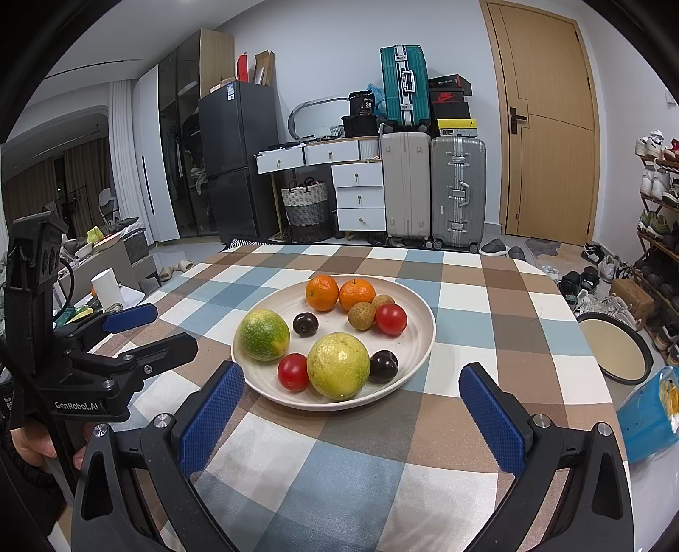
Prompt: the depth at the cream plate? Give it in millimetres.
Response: Maybe 298mm.

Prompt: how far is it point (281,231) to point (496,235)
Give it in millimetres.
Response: Looks like 1990mm.

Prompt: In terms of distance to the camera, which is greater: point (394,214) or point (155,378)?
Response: Point (394,214) is further away.

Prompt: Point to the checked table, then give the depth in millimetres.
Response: (467,297), 349mm

